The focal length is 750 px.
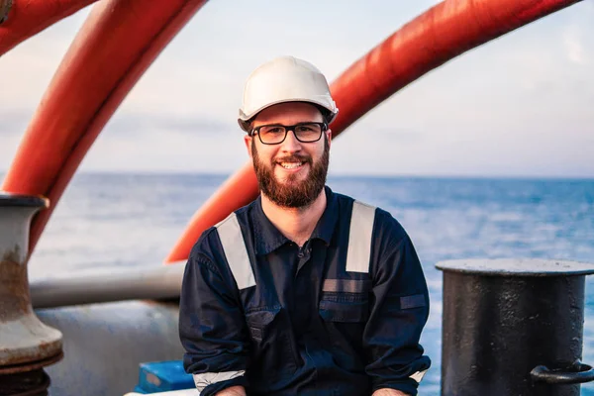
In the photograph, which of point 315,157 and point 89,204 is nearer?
point 315,157

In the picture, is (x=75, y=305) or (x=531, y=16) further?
(x=75, y=305)

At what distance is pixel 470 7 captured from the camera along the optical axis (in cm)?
448

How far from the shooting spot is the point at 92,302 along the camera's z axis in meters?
5.84

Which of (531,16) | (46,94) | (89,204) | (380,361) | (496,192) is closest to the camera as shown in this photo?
(380,361)

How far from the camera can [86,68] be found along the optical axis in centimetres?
530

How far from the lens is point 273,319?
105 inches

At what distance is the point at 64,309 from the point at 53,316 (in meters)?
0.13

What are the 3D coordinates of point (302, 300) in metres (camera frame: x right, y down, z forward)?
(0.02, 0.37, 2.74)

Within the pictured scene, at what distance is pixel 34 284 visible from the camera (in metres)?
5.65

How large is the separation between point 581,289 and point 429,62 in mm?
1744

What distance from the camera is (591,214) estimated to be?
38656mm

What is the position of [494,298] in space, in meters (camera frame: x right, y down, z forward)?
(1.15, 0.58, 4.37)

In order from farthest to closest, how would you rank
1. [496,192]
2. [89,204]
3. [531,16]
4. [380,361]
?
[496,192], [89,204], [531,16], [380,361]

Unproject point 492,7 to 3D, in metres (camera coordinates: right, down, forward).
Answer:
(1.13, -1.10, 4.34)

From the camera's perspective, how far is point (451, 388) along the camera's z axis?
181 inches

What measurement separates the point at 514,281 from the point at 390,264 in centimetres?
182

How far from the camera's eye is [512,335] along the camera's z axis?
434 cm

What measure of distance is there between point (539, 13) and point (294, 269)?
2.38m

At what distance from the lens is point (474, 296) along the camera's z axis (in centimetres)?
443

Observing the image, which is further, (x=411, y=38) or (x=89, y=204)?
(x=89, y=204)

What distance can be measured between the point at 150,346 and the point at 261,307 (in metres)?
3.27

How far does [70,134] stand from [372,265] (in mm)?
3571
